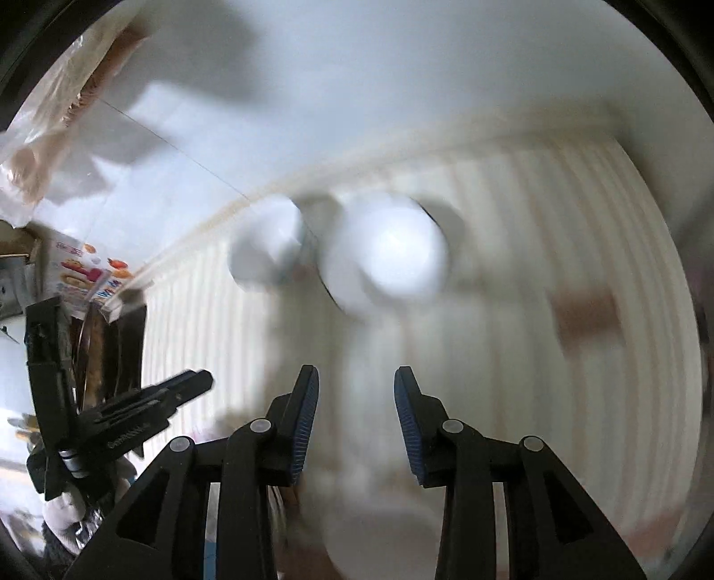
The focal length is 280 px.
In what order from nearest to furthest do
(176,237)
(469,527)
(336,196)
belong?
(469,527) → (336,196) → (176,237)

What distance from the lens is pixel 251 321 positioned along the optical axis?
367 millimetres

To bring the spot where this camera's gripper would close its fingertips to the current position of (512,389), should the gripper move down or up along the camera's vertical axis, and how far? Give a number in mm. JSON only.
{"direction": "down", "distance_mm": 38}

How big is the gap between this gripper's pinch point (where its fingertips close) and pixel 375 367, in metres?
0.15

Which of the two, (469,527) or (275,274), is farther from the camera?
(275,274)

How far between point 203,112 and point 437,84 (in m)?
0.26

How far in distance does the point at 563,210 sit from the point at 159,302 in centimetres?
75.4

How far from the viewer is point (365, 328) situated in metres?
0.29

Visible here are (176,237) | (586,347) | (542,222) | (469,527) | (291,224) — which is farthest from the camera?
(176,237)

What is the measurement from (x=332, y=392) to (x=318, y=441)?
6.1 cm

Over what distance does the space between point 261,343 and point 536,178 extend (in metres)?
0.40

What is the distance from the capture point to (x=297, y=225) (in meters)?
0.29

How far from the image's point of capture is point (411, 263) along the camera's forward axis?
228 millimetres

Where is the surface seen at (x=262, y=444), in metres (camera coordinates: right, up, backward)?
(-0.027, -0.040, -0.069)

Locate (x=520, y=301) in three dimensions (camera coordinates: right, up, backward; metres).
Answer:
(0.154, 0.005, -0.224)

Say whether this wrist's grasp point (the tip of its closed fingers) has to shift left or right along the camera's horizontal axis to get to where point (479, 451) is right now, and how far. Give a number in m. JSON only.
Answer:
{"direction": "right", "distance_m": 0.033}

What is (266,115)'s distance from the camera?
0.25m

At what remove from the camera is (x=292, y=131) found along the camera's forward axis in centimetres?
27.6

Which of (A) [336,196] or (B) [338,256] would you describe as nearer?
(B) [338,256]

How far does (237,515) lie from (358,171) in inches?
14.61

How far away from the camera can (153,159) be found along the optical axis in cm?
26.5

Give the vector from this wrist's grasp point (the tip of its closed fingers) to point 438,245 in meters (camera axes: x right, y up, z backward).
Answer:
(0.067, 0.087, -0.086)

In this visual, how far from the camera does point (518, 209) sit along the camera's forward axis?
0.24 meters

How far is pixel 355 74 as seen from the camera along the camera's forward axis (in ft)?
0.67

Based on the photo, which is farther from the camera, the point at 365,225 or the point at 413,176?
the point at 413,176

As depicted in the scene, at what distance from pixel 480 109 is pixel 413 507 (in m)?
0.44

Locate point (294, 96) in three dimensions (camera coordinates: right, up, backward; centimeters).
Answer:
(-6.5, 22.5, -22.6)
